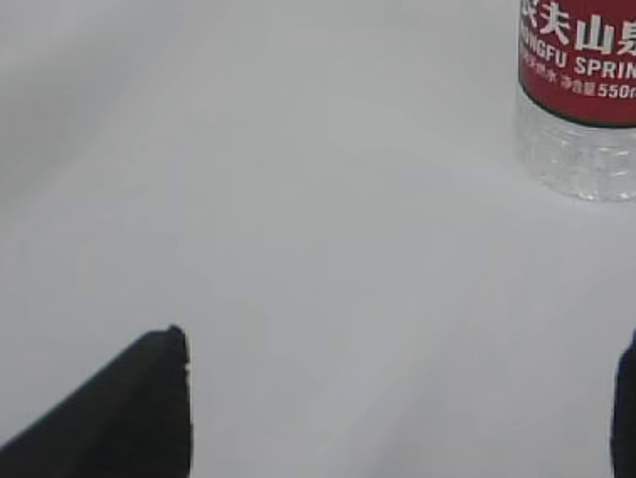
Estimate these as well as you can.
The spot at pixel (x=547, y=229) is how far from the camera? I'd say 0.281 meters.
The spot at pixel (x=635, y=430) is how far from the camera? I'd say 0.108 meters.
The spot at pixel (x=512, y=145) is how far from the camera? I'd say 0.315 meters.
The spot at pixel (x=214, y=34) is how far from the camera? I'd say 0.402 meters.
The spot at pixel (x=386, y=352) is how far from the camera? I'd say 0.254 meters.
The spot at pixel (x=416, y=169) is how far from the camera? I'd say 0.313 meters.
